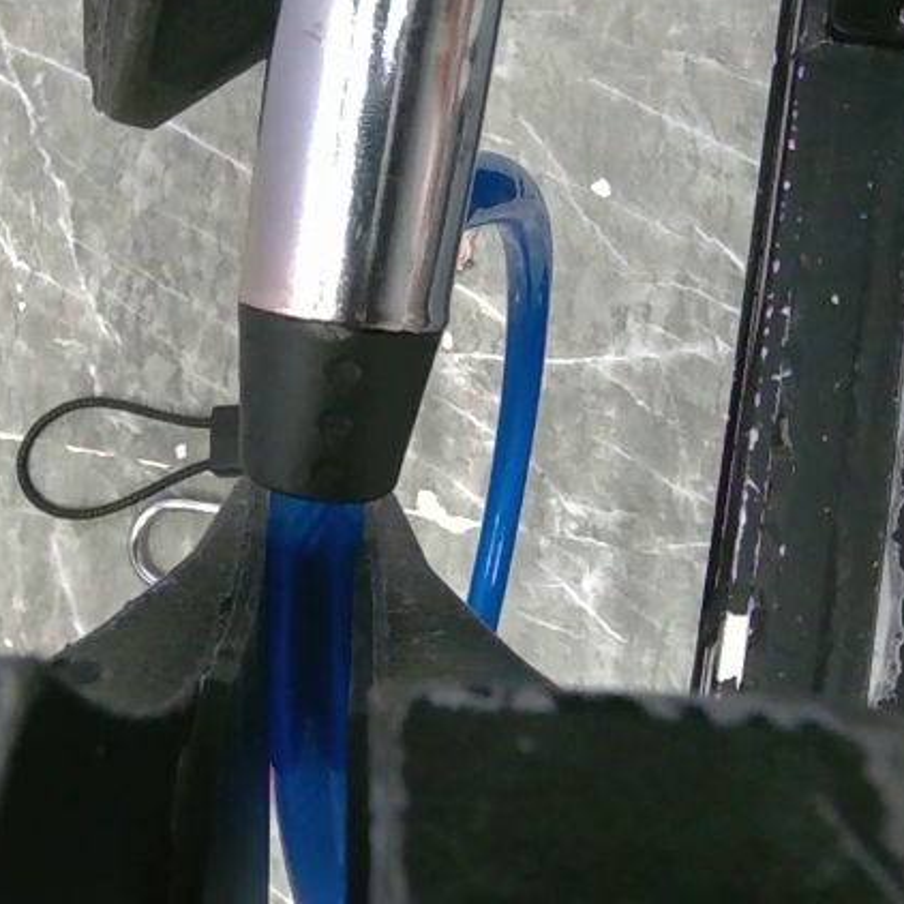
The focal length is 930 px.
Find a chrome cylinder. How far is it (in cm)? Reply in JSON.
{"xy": [386, 24], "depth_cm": 9.4}
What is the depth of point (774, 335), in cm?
42.7
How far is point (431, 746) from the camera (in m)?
0.04
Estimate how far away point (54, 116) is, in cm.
51.1
